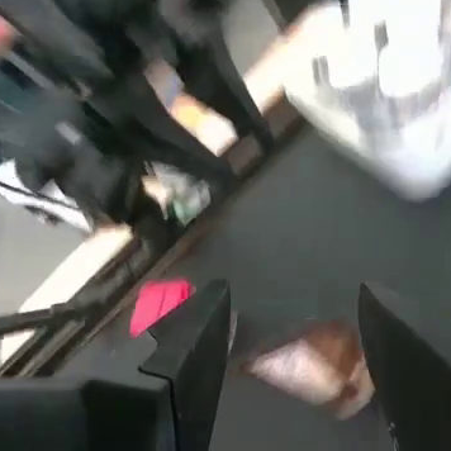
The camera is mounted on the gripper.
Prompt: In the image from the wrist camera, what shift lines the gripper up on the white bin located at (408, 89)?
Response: Right: 10.5 centimetres and up: 4.2 centimetres

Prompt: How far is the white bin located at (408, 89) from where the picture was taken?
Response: 32.1 centimetres

